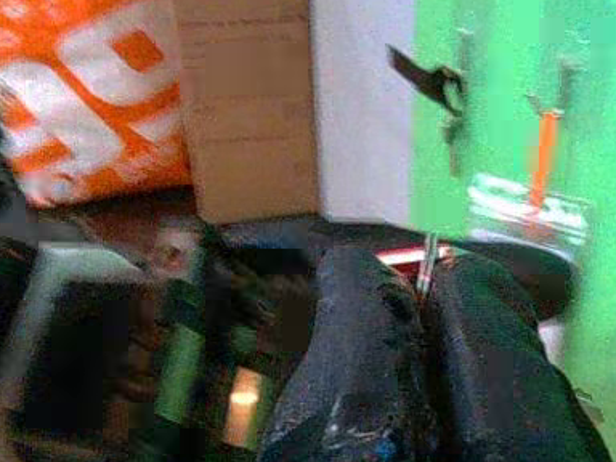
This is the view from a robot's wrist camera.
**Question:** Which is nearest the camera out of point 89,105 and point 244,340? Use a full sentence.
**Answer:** Of point 89,105 and point 244,340, nearest the camera position is point 244,340.

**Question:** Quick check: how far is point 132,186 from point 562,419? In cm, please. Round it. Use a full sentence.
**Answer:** Taking depth into account, point 132,186 and point 562,419 are 92 centimetres apart.

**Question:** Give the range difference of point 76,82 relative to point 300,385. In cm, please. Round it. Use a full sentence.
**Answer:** Point 76,82 is more remote from the camera than point 300,385 by 81 centimetres.

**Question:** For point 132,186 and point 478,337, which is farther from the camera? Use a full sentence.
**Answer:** Between point 132,186 and point 478,337, the one lying at greater depth is point 132,186.

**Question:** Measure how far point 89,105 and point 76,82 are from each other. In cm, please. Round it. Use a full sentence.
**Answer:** A straight line from point 89,105 to point 76,82 would be 3 centimetres long.

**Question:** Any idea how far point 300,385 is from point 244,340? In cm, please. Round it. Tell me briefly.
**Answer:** Straight-line distance, point 300,385 to point 244,340: 9 centimetres.

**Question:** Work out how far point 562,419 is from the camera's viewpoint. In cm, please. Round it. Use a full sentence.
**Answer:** Seen from the camera, point 562,419 lies at a depth of 6 centimetres.

